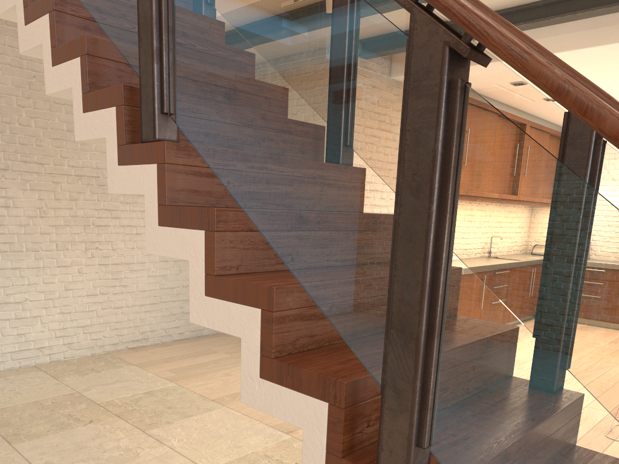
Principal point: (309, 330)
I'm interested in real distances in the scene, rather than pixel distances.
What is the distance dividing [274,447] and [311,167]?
241 centimetres

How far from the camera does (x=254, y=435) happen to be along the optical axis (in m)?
3.54

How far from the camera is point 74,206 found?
482 cm

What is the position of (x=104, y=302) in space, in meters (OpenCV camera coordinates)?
(-2.03, -0.27, 5.20)

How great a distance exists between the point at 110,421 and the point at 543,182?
3.41m

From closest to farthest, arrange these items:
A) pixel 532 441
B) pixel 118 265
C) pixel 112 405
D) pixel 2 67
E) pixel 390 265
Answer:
pixel 532 441, pixel 390 265, pixel 112 405, pixel 2 67, pixel 118 265

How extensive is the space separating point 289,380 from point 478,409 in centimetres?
49

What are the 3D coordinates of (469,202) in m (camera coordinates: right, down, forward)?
(0.30, -0.24, 1.00)

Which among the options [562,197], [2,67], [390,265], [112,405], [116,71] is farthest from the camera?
[2,67]

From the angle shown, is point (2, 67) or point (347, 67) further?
point (2, 67)

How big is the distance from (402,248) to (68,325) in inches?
182

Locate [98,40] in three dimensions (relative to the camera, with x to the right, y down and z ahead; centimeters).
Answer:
(-75, -103, 187)

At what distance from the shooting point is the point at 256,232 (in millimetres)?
1588

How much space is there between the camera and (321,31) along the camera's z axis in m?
1.19

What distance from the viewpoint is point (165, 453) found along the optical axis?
3.23 metres

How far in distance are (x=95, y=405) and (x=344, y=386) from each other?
10.6 ft

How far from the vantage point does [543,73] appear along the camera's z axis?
33.0 inches

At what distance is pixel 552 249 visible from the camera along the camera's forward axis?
0.91m

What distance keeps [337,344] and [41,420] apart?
290cm

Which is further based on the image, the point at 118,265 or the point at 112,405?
the point at 118,265

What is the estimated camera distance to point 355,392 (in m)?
1.25

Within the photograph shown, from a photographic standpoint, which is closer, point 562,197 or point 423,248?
point 562,197

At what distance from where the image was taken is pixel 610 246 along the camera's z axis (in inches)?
33.4
